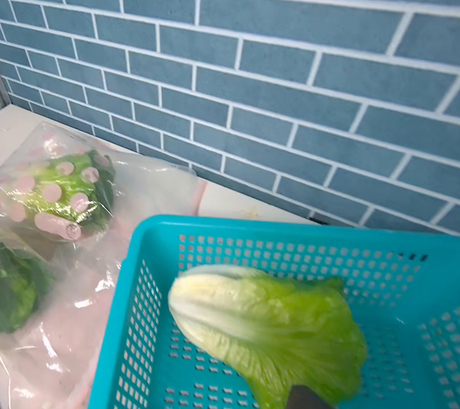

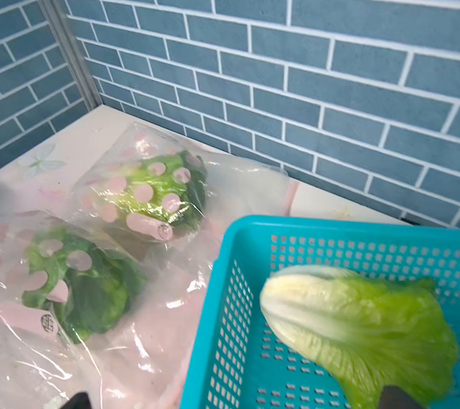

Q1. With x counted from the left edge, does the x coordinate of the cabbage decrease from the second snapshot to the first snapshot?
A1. Yes

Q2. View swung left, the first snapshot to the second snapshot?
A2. Yes

